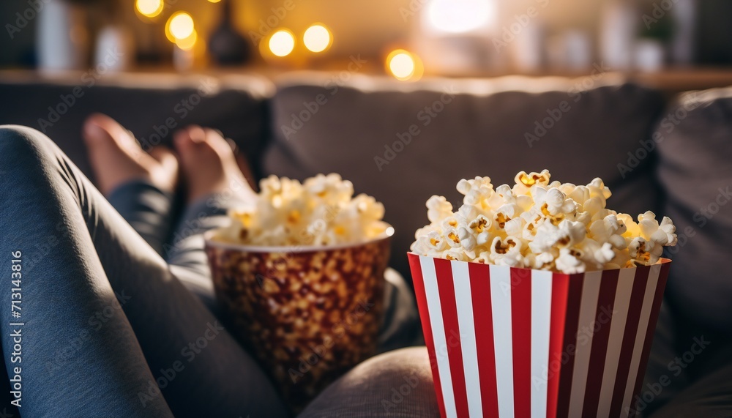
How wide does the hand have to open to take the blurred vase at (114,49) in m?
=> 0.11 m
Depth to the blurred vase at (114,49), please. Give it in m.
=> 2.19 m
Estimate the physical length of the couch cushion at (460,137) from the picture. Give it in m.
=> 0.59 m
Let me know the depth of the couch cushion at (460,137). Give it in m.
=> 1.24 m
